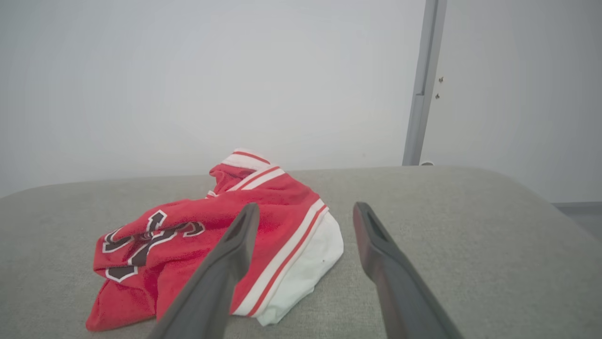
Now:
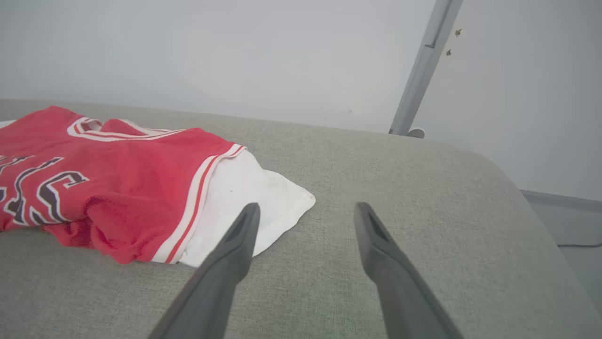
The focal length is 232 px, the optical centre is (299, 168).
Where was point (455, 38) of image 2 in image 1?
[439, 84]
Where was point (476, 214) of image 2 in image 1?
[501, 212]
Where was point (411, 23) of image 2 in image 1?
[401, 78]
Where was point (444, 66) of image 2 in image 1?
[436, 106]
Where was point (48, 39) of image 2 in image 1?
[110, 129]
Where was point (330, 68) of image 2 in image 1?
[343, 122]
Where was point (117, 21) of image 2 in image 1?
[170, 110]
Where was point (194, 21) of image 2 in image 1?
[231, 102]
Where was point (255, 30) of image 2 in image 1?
[280, 102]
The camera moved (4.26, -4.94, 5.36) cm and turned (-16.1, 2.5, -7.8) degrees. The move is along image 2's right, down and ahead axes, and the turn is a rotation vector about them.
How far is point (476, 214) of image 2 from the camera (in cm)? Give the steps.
Match in image 1: (501, 212)
Lens distortion: too large to triangulate
Depth by eye ≈ 27.6 cm
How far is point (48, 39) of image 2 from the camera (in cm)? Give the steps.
Match in image 1: (110, 129)
Lens distortion: too large to triangulate
Depth by eye ≈ 45.2 cm
